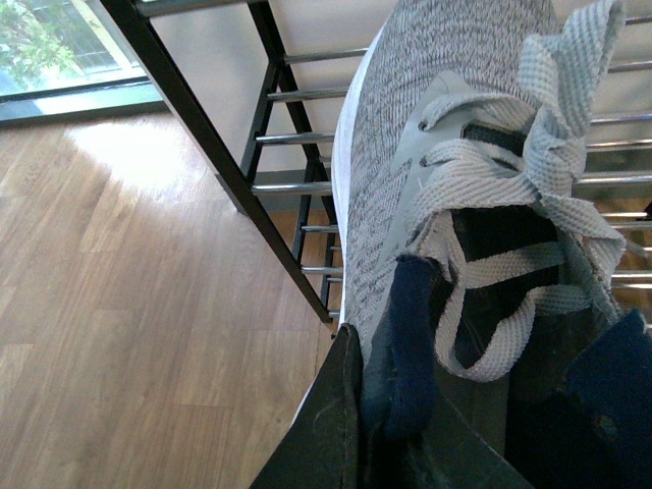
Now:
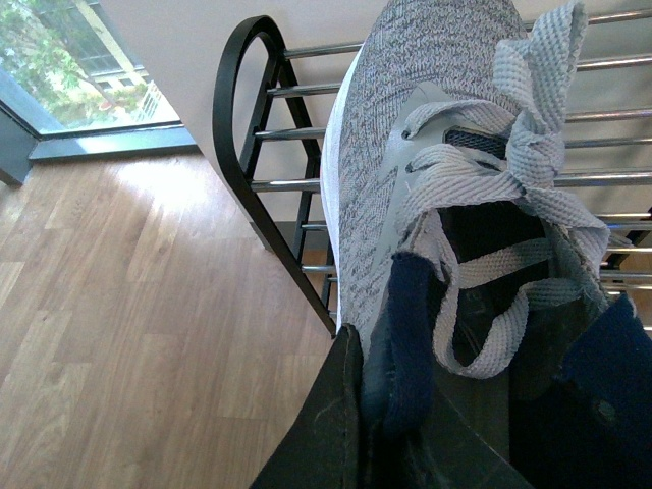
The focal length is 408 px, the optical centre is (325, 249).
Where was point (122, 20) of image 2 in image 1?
out of view
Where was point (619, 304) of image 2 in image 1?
on the gripper
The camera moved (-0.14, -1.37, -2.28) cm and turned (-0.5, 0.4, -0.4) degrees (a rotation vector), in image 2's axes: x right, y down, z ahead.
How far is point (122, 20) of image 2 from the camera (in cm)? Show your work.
Same point in image 1: out of view, so can't triangulate
Depth ≈ 41.5 cm
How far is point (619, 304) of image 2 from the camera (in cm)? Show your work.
Same point in image 1: it moves with the camera, so can't triangulate
Depth ≈ 8.5 cm
